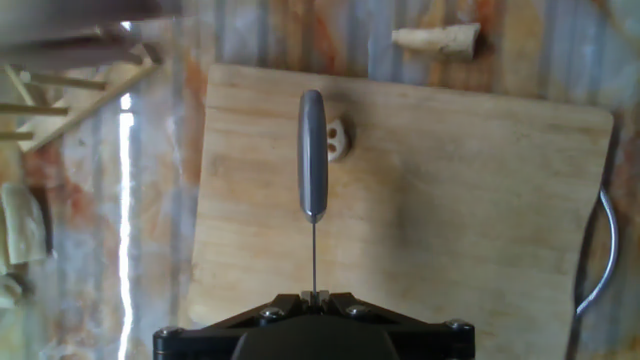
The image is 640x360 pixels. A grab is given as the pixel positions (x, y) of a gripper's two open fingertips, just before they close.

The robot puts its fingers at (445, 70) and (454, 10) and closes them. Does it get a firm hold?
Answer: Yes

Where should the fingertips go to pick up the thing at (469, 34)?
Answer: [[445, 66], [454, 13]]

